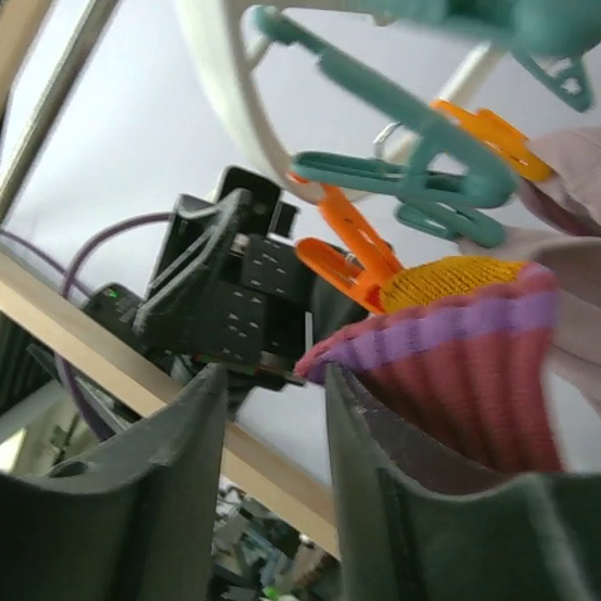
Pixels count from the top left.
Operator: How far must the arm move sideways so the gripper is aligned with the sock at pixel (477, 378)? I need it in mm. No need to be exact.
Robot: right: 50
